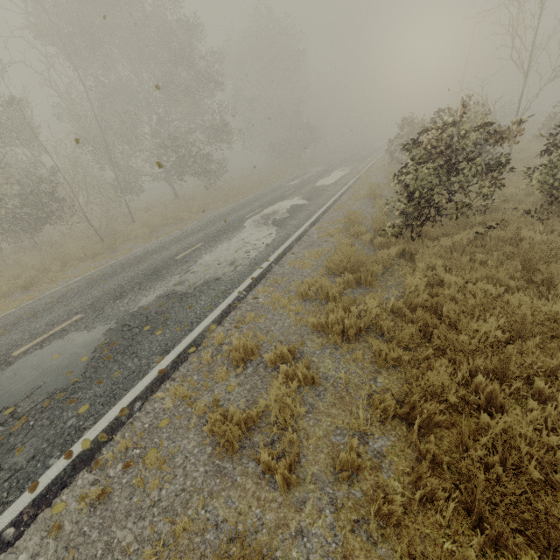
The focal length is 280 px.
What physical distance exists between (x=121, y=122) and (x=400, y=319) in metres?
24.4

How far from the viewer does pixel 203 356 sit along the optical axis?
199 inches

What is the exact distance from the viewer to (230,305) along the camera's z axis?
638cm

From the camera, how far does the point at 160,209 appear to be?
21891 mm

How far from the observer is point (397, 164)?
21.1m

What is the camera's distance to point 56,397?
447 cm

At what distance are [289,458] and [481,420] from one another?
80.5 inches

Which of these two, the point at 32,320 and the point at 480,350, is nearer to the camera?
the point at 480,350

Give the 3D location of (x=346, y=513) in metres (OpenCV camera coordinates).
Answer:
(0.62, 2.20, 2.64)

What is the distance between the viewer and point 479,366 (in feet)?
11.9

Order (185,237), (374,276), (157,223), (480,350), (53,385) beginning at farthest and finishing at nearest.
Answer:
(157,223), (185,237), (374,276), (53,385), (480,350)

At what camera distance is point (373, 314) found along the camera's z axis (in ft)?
15.1

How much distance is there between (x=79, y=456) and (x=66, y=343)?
3.20 metres

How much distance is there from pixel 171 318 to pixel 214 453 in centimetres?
369

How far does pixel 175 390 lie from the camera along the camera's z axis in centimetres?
428

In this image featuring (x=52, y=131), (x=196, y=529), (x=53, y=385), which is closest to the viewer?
(x=196, y=529)

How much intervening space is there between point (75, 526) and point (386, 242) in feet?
26.2

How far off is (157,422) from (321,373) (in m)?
2.46

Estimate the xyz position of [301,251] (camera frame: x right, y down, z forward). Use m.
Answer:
(0.68, -0.90, 8.88)

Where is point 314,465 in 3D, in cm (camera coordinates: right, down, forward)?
(38, 202, 306)

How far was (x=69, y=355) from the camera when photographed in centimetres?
547

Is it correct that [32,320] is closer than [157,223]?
Yes

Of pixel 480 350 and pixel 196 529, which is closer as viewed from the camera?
pixel 196 529
